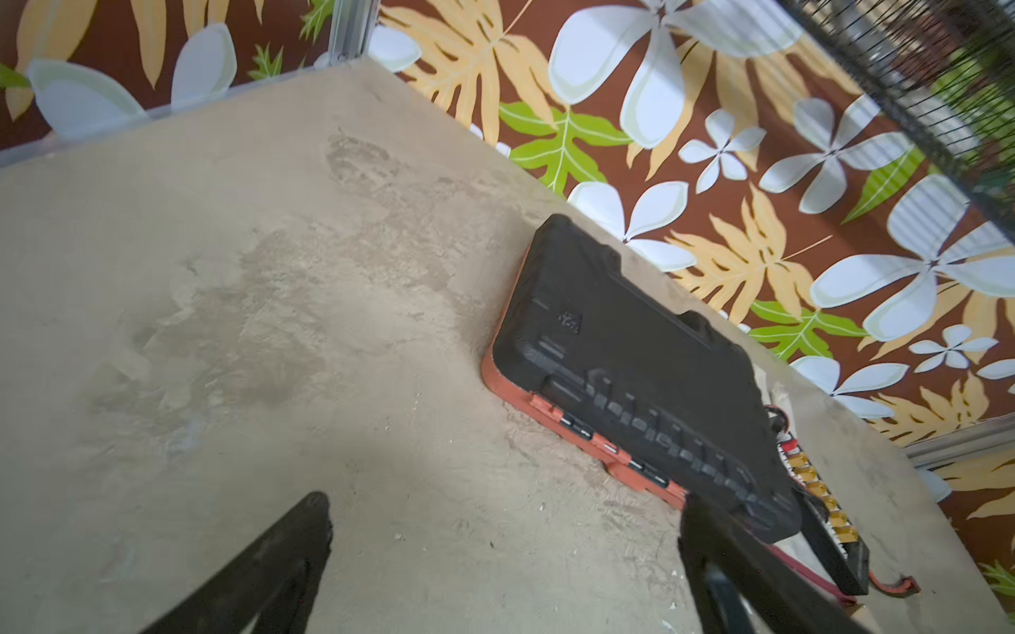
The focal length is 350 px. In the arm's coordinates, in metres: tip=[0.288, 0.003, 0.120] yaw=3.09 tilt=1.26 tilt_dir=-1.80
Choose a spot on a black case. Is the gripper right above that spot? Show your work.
Black case: at (632, 362)
Where the gripper would land: (382, 581)
Gap right in the picture ≈ 0.141 m
Gap up in the picture ≈ 0.127 m
Picture right, in the arm's axes = (cos(yaw), sin(yaw)) = (cos(3.09), sin(3.09)) = (-0.999, 0.052)
Picture up, in the arm's axes = (-sin(yaw), cos(yaw)) = (-0.052, -0.999)
Move = gap right * picture right + gap up * picture up = 0.141 * (-0.999, 0.052) + 0.127 * (-0.052, -0.999) = (-0.147, -0.120) m
New position = tip + move = (0.288, 0.003) + (-0.147, -0.120) = (0.141, -0.117) m
Distance to move = sqrt((-0.147)^2 + (-0.120)^2) = 0.190 m
Lined up (within 0.02 m)? 0.190 >= 0.02, so no
